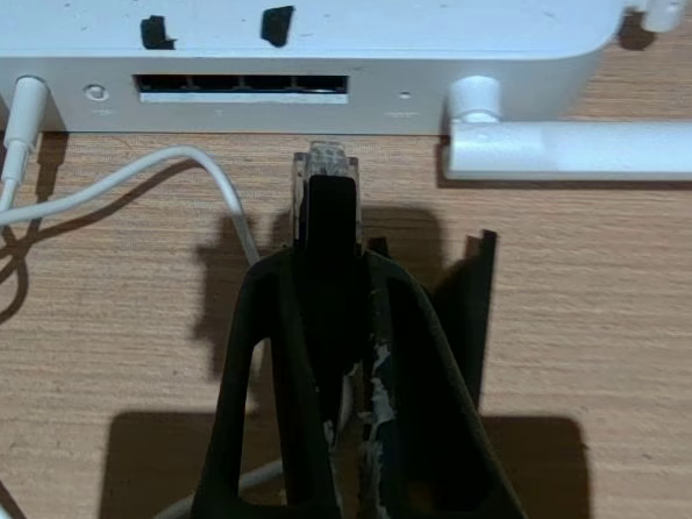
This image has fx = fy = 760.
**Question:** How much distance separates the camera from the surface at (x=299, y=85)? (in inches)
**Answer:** It's 8.1 inches away.

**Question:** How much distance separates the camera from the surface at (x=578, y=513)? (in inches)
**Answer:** It's 7.1 inches away.

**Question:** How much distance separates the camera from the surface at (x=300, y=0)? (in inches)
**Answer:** It's 7.7 inches away.

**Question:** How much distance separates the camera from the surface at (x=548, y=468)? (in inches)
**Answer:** It's 7.2 inches away.

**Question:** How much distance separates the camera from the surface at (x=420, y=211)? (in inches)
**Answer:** It's 8.4 inches away.

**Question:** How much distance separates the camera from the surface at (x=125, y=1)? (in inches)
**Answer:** It's 7.6 inches away.

